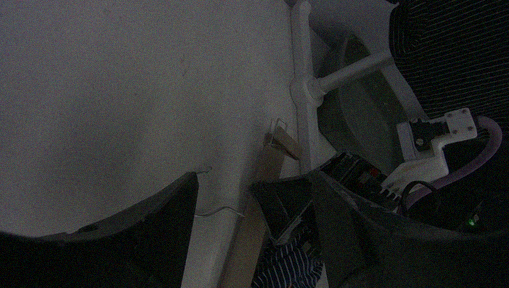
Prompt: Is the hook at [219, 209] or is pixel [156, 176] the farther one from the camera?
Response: hook at [219, 209]

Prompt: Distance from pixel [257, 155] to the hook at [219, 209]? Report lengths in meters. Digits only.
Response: 0.091

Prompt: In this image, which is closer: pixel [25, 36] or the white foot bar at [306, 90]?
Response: pixel [25, 36]

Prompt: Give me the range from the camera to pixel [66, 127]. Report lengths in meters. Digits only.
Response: 0.197

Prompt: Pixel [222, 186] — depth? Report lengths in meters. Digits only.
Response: 0.287

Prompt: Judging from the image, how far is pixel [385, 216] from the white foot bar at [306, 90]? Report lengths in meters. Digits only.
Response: 0.343

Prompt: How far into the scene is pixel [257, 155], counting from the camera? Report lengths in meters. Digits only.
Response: 0.336

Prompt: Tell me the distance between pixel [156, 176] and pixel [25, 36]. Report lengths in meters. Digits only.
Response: 0.143

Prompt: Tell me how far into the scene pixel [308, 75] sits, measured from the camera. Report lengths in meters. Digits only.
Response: 0.418

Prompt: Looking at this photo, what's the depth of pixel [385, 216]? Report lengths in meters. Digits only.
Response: 0.083

